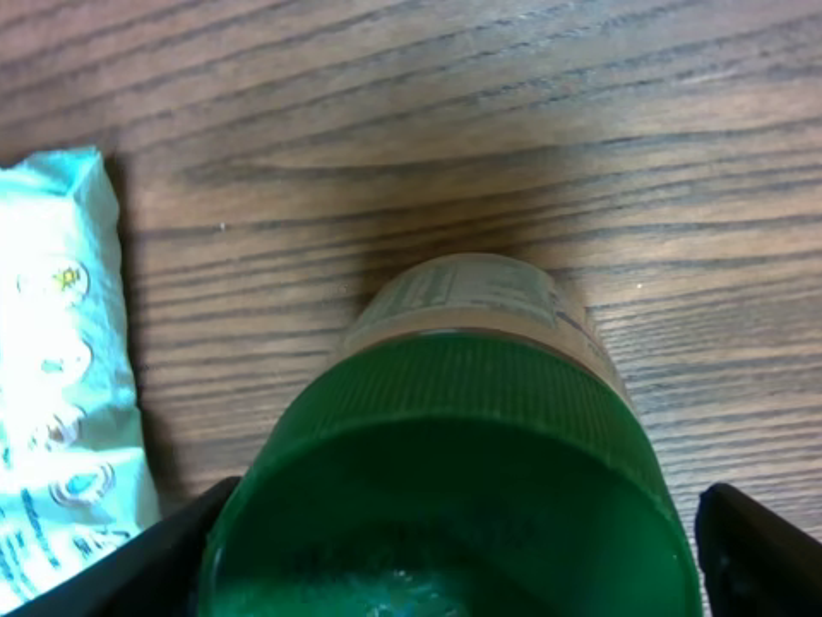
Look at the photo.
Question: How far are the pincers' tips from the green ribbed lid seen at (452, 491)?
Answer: roughly 3.4 centimetres

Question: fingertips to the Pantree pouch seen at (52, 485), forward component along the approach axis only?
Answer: 3.0 centimetres.

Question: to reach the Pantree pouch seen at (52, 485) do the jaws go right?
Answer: nope

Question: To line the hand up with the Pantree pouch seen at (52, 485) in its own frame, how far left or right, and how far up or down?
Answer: 10.6 centimetres left; 2.3 centimetres down.

